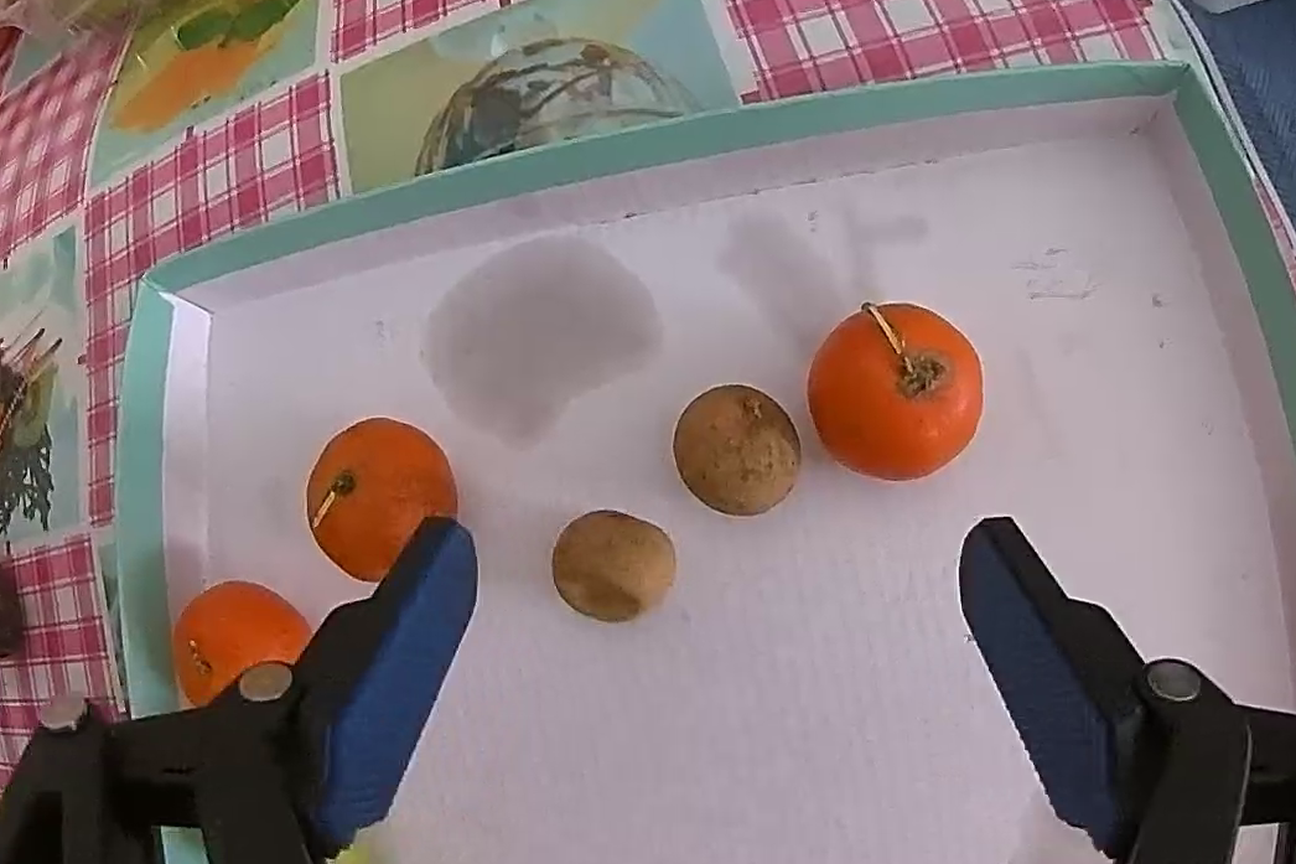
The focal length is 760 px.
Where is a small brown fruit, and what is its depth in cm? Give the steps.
Position in the image: (732, 435)
Edges: (736, 384), (736, 515)
Size in the image = 515 - 384 = 131 px
Real size ≈ 2.7 cm
Distance = focal length · real size / size in the image = 760 · 2.7 / 131 = 15.7 cm
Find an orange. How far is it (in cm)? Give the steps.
Position in the image: (891, 384)
Edges: (894, 304), (894, 480)
Size in the image = 480 - 304 = 176 px
Real size ≈ 3.5 cm
Distance = focal length · real size / size in the image = 760 · 3.5 / 176 = 15.1 cm
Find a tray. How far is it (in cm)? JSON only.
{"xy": [753, 827], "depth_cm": 14.4}
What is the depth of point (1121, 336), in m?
0.17
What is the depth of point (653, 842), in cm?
14.5
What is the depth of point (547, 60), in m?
0.21
